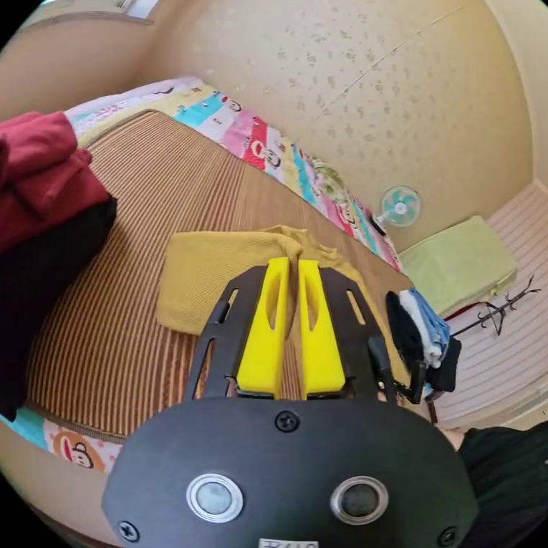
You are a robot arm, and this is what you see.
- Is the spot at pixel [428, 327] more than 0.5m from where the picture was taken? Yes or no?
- Yes
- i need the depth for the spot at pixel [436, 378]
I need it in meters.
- ~0.692m
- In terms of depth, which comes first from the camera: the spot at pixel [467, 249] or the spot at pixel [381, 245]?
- The spot at pixel [381, 245]
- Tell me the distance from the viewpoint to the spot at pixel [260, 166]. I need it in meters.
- ~0.762m
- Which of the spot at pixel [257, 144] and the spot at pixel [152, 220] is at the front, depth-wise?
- The spot at pixel [152, 220]
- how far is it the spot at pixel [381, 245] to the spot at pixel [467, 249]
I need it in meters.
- ~1.430m
